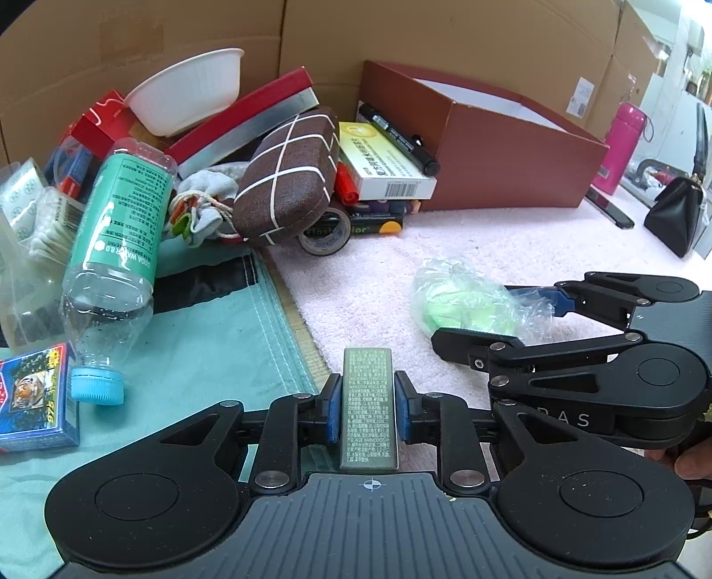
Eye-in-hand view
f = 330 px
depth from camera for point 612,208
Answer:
Roughly 43.6 centimeters from the viewpoint.
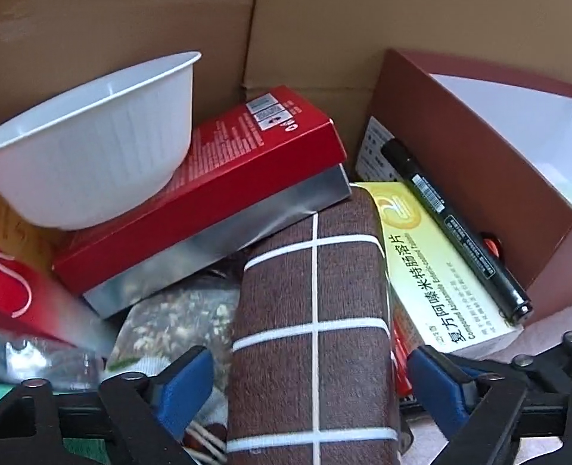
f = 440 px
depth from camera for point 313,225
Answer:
Roughly 19.3 centimeters from the viewpoint.
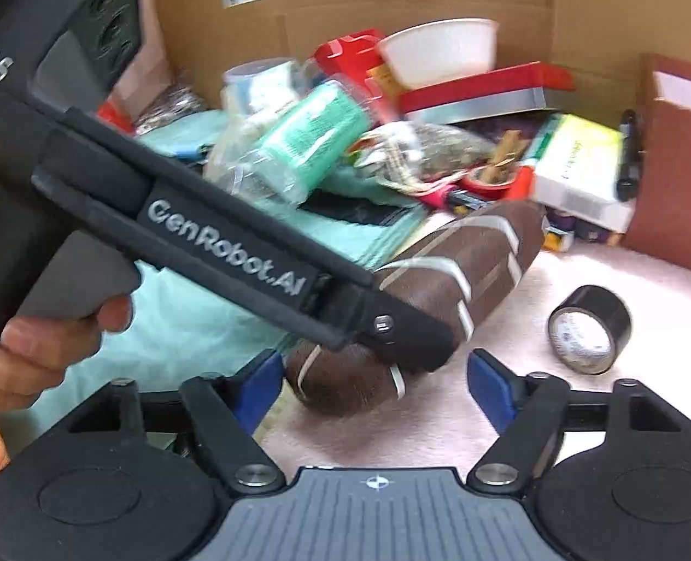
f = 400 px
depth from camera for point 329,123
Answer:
Roughly 28.6 centimeters from the viewpoint.
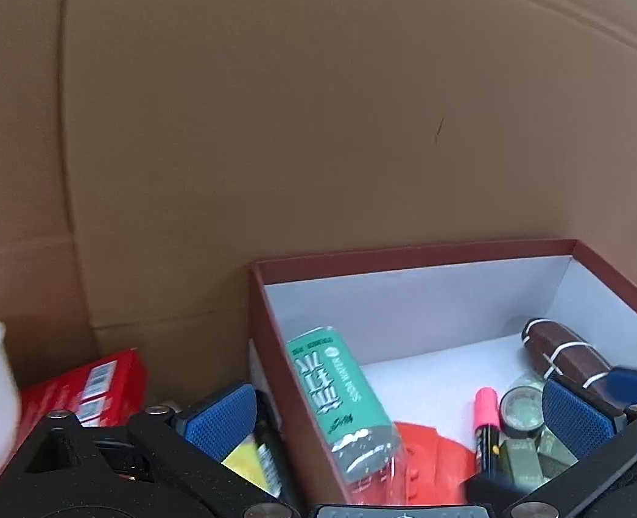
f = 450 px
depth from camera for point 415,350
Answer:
Roughly 36.9 centimeters from the viewpoint.
